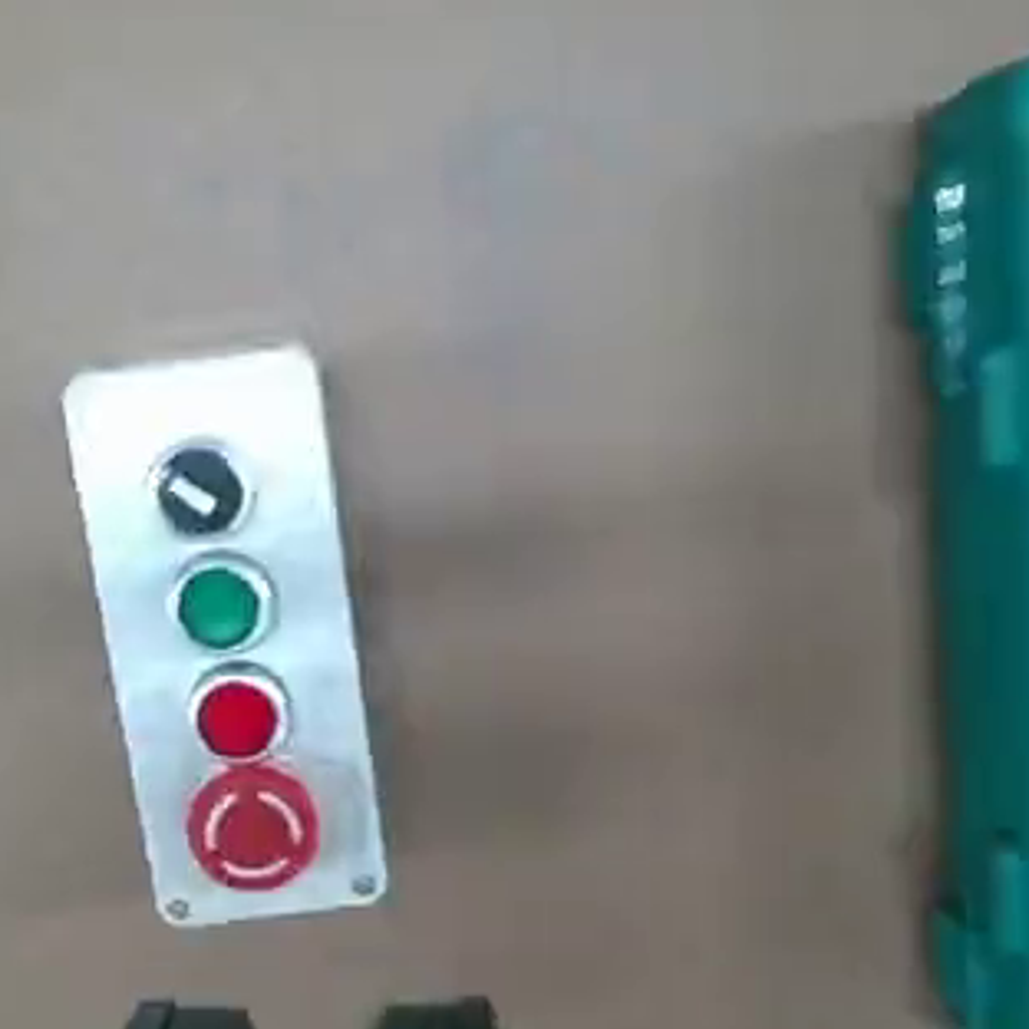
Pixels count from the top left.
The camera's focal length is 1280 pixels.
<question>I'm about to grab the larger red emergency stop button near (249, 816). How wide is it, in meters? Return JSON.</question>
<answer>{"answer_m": 0.037}</answer>
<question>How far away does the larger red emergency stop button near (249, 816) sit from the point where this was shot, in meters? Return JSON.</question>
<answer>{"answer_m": 0.372}</answer>
